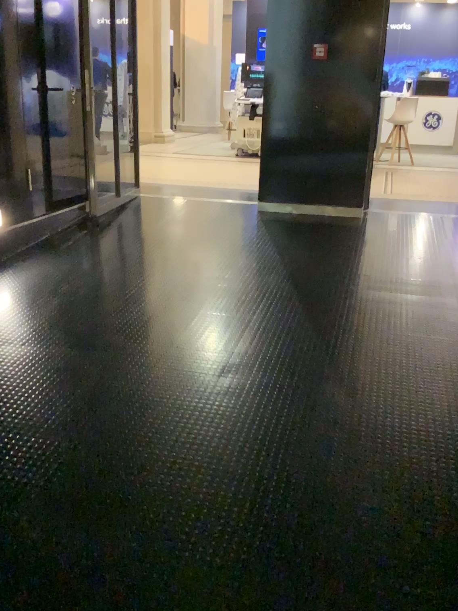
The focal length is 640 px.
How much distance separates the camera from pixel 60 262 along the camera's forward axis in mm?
4589

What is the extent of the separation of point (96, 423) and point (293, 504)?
0.93 m

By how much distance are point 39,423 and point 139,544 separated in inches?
33.7

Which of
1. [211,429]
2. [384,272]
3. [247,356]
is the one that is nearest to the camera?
[211,429]

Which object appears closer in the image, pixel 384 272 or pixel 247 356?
pixel 247 356

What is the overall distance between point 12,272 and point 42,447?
217 centimetres

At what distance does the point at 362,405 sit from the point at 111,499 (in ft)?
3.94

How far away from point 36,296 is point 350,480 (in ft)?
7.97

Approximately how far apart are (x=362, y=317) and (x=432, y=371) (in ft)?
2.25

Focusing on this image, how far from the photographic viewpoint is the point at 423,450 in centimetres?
257

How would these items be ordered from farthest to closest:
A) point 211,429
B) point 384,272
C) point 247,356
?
point 384,272, point 247,356, point 211,429

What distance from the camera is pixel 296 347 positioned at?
11.1ft

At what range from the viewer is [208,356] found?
3.29m

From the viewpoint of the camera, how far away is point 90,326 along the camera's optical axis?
3.61 m

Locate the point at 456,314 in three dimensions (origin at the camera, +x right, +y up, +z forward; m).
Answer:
(1.36, -0.05, 3.83)

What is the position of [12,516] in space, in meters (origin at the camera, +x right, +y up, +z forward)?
(-0.72, -0.70, 2.15)

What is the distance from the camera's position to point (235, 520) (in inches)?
85.9

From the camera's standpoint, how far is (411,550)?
2.05 m

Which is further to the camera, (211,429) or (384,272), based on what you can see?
(384,272)

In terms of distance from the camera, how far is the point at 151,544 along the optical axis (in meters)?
2.05

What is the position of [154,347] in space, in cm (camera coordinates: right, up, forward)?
(-39, -22, 338)

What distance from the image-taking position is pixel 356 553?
2.03 m
